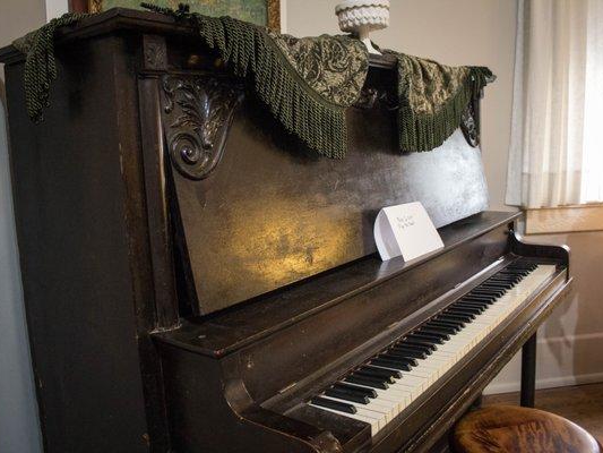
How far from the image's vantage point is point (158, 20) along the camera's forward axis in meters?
0.89

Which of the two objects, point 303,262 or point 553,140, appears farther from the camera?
point 553,140

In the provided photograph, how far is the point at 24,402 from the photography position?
142 centimetres

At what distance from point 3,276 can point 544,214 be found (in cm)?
246

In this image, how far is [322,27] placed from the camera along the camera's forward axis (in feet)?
7.57

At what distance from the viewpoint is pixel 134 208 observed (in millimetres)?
949

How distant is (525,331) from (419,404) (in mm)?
720

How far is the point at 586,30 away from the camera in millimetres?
2527

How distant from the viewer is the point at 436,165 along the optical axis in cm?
183

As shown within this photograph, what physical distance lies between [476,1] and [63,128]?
2.24 meters

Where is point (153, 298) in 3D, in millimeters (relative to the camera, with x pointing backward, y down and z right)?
(-970, 134, -277)

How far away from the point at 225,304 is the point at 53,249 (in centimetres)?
43

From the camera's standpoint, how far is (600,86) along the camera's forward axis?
259 centimetres

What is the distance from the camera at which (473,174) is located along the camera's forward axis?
2.10 metres

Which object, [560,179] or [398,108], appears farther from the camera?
[560,179]

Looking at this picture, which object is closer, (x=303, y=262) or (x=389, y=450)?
(x=389, y=450)

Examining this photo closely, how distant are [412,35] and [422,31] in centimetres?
6

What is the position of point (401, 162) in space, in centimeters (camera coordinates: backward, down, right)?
(-162, -20, 31)

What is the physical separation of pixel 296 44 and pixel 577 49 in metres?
2.01

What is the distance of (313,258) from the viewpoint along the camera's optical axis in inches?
48.9

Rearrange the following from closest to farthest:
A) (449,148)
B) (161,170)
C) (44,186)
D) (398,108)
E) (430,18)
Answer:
(161,170)
(44,186)
(398,108)
(449,148)
(430,18)

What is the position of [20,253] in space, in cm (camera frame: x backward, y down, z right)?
(-127, 7, -69)

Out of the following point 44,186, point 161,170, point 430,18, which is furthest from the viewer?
point 430,18
